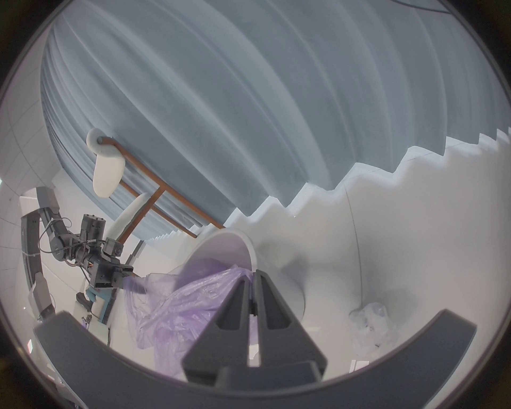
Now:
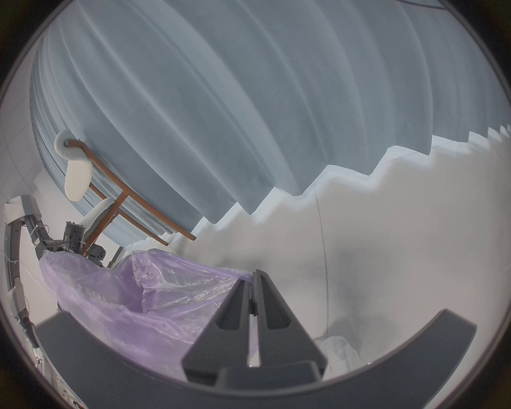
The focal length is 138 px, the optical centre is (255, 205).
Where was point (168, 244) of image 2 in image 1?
[196, 236]
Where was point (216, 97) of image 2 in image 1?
[258, 100]
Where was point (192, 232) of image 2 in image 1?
[224, 225]
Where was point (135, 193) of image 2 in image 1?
[172, 188]
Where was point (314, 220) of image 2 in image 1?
[346, 212]
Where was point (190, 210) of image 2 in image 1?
[222, 204]
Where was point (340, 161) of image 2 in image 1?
[367, 160]
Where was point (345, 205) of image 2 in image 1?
[373, 199]
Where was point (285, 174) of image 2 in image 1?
[320, 171]
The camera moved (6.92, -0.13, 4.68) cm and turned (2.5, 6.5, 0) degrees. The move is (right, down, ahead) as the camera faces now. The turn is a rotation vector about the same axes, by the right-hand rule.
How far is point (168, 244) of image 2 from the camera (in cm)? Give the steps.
In image 1: (196, 236)
Lens distortion: too large to triangulate
Estimated depth ≈ 81.4 cm
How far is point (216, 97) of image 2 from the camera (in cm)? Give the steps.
In image 1: (258, 100)
Lens distortion: too large to triangulate
Estimated depth ≈ 29.4 cm
